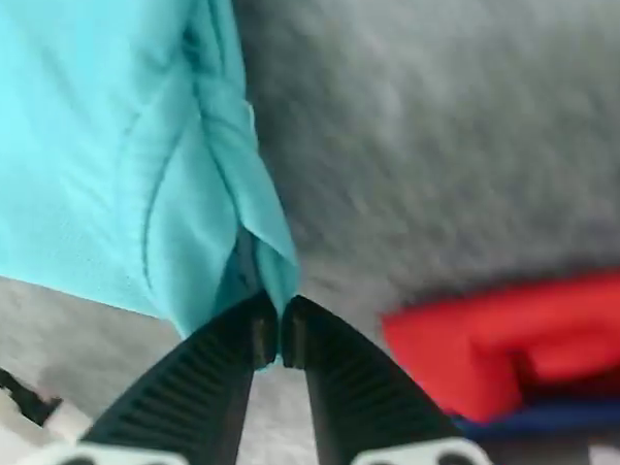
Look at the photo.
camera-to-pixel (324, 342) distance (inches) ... 4.4
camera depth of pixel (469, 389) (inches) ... 5.0
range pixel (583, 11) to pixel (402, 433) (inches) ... 3.4
